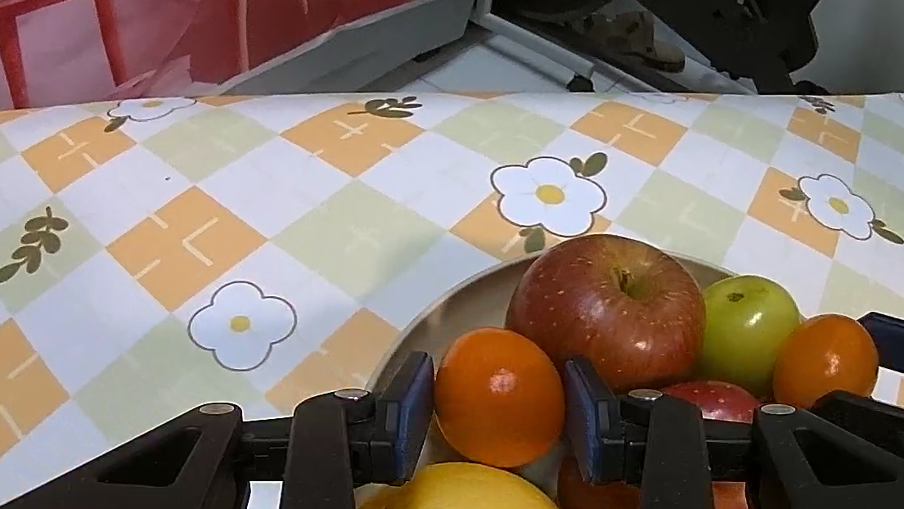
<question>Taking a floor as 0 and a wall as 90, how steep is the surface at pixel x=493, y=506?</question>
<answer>Approximately 17°</answer>
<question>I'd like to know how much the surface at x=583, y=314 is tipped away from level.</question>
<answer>Approximately 25°</answer>
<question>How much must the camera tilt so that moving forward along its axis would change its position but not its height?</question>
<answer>Approximately 48°</answer>
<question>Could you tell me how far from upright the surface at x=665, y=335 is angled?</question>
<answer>Approximately 69°</answer>
